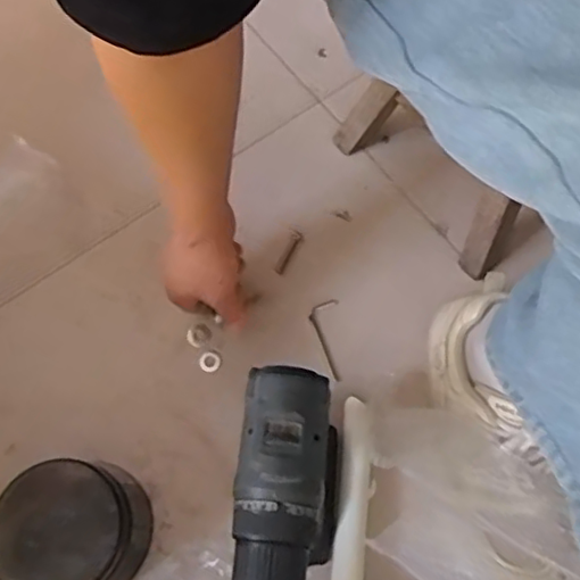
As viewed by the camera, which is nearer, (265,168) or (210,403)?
(210,403)

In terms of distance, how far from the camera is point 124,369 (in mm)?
646

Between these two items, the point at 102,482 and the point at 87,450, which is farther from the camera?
the point at 87,450

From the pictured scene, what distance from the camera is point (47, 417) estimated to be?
2.063 ft

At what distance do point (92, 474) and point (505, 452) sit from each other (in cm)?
30.7

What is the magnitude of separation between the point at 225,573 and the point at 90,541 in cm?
12.5

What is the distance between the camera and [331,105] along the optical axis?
743 mm

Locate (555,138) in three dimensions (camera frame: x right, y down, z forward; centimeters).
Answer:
(10.2, -5.8, 26.2)

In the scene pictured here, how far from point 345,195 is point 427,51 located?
40.2cm

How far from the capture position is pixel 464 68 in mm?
285

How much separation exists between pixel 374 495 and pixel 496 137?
0.38m

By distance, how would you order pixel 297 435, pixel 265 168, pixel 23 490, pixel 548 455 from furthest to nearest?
1. pixel 265 168
2. pixel 23 490
3. pixel 548 455
4. pixel 297 435

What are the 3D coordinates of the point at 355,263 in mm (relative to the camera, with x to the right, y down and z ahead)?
(64, -26, 678)

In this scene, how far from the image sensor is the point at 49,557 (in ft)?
1.63

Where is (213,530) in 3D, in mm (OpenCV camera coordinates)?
(-65, 202, 588)

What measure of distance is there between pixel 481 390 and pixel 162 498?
11.16 inches

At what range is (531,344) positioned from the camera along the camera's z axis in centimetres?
33.7

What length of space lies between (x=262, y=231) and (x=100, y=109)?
0.727ft

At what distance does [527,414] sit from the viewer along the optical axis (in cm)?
46.6

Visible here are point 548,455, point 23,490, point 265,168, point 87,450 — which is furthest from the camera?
point 265,168

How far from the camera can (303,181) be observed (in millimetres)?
714

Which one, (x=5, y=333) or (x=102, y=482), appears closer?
(x=102, y=482)

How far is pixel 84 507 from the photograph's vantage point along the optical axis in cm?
51.0
